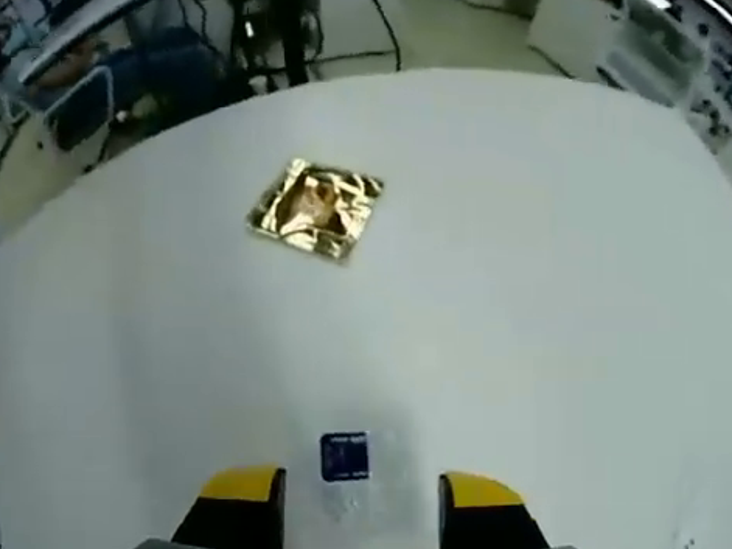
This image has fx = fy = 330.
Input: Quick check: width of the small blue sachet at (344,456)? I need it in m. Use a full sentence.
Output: The width across the small blue sachet at (344,456) works out to 0.021 metres.
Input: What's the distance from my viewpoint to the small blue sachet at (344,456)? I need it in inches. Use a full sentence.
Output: Measured from the camera, the small blue sachet at (344,456) is 5.5 inches away.
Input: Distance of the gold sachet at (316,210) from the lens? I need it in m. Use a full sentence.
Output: Measured from the camera, the gold sachet at (316,210) is 0.178 metres away.
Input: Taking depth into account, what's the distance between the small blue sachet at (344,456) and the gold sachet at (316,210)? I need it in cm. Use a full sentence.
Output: Taking depth into account, the small blue sachet at (344,456) and the gold sachet at (316,210) are 13.0 centimetres apart.
